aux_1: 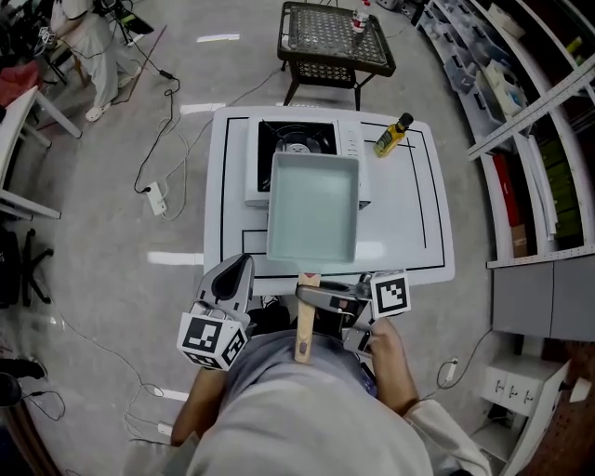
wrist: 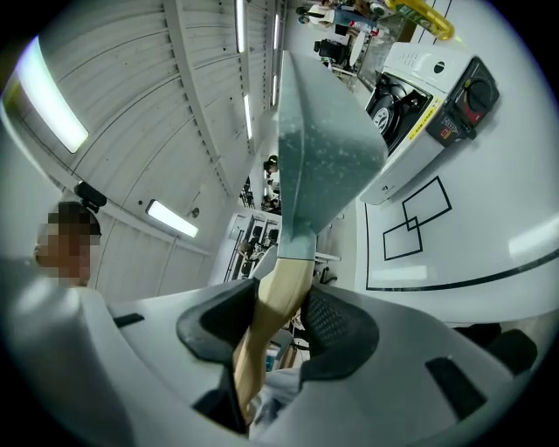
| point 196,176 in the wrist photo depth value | 2.4 metres |
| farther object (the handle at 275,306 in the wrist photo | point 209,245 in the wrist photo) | point 209,245 in the wrist photo |
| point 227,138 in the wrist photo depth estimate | 3.1 metres |
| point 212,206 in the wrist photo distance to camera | 3.4 metres |
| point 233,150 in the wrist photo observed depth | 3.6 metres |
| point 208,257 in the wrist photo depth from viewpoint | 3.5 metres |
